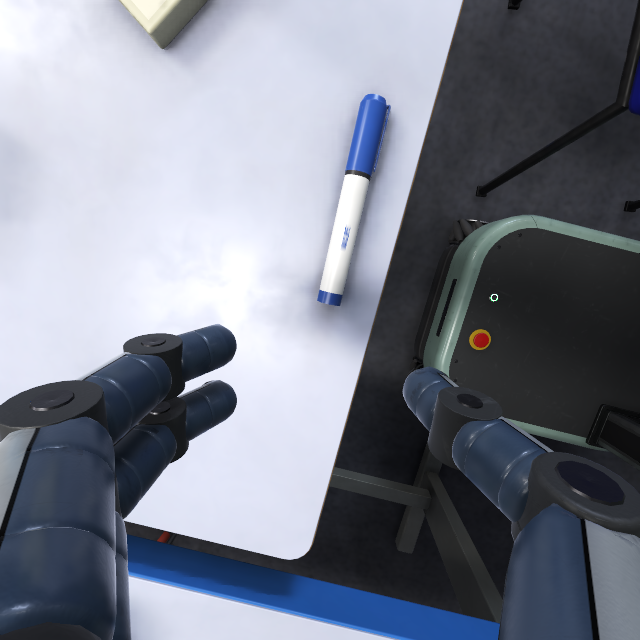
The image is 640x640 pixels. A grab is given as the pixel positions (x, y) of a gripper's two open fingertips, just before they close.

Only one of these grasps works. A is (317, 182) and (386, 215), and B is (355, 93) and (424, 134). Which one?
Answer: A

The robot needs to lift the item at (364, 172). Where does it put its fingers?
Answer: [[322, 200], [377, 214]]

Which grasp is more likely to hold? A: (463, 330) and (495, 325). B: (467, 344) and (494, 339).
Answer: B

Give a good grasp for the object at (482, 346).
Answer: [[463, 339], [498, 339]]

